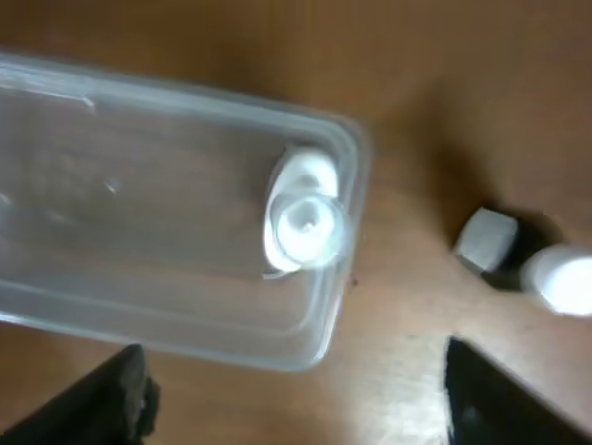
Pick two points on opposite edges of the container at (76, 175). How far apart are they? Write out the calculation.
Physical span ≈ 20.4 cm
Edges: (85, 335), (131, 78)
Span in the image = √((131 − 85)² + (335 − 78)²) = 261 px
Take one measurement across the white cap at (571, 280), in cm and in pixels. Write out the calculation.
Physical span ≈ 3.3 cm
Edges: (563, 313), (581, 248)
Span in the image = √((581 − 563)² + (313 − 248)²) = 67 px
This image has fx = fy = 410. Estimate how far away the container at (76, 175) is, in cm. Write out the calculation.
Distance = focal length × physical span / span in the image = 410 × 20.4 / 261 = 32.0 cm
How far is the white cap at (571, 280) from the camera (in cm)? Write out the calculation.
Distance = focal length × physical span / span in the image = 410 × 3.3 / 67 = 20.2 cm
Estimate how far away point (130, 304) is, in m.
0.320
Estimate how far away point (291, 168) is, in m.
0.203
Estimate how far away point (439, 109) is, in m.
0.288
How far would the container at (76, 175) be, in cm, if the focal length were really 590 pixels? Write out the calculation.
Distance = focal length × physical span / span in the image = 590 × 20.4 / 261 = 46.1 cm
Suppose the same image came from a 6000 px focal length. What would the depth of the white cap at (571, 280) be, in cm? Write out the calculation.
Distance = focal length × physical span / span in the image = 6000 × 3.3 / 67 = 295.5 cm
